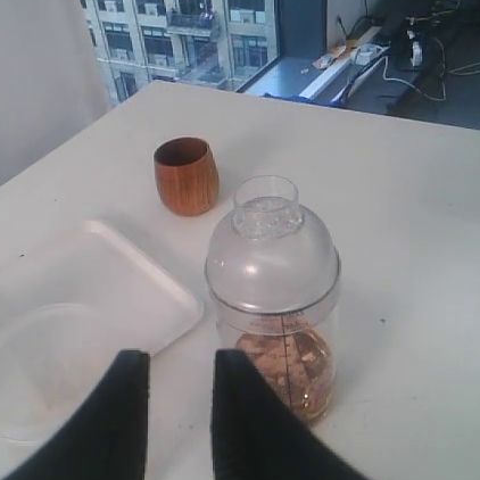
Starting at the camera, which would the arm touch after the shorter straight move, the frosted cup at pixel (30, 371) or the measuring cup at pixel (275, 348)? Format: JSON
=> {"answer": "the measuring cup"}
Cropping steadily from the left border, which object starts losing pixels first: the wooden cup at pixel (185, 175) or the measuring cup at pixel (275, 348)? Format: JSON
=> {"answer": "the wooden cup"}
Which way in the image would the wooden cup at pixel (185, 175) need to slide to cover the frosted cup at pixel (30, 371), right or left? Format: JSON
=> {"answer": "left"}
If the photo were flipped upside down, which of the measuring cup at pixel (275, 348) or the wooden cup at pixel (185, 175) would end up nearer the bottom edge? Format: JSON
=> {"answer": "the wooden cup"}
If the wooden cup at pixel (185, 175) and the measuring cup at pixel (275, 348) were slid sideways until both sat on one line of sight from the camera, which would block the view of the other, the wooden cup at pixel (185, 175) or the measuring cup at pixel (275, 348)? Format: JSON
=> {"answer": "the measuring cup"}
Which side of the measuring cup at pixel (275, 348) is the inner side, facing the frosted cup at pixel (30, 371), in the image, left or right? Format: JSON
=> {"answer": "left"}
